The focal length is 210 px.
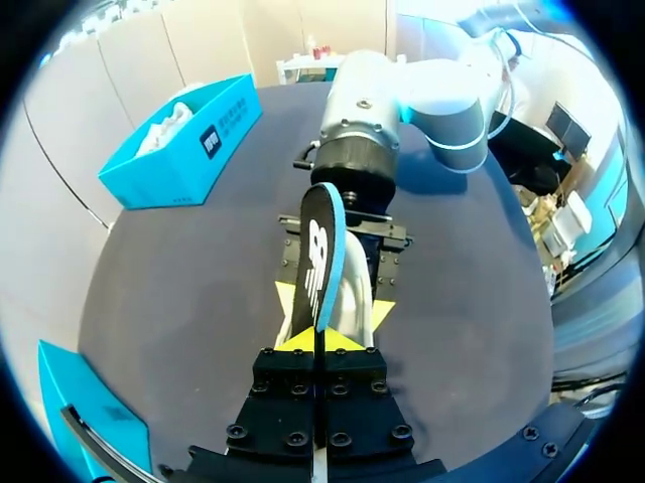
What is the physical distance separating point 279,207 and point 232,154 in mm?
219

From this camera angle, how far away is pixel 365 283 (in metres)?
0.140

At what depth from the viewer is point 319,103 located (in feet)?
1.720

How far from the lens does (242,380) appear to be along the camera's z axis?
0.202 meters

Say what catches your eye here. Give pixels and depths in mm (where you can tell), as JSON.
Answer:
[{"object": "shoe", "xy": [353, 302], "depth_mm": 137}, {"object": "insole", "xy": [320, 251]}]

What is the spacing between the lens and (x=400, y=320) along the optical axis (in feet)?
0.745

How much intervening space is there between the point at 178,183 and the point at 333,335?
0.352 meters

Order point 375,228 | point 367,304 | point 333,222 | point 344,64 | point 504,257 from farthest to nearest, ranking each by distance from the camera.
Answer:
point 504,257, point 344,64, point 375,228, point 367,304, point 333,222

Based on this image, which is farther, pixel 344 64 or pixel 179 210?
pixel 179 210

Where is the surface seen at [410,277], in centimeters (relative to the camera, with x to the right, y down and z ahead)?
(11.4, 3.9, 25.2)

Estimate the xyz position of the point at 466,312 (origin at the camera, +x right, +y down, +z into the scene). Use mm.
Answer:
(187, 85, 219)

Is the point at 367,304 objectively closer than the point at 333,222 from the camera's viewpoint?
No

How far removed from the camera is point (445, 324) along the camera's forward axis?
216 mm

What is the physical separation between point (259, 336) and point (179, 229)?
0.245 metres

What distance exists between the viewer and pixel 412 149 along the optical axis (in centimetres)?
38.4

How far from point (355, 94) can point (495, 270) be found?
12.18 inches

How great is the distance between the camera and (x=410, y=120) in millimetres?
234

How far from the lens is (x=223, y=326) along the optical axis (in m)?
0.237
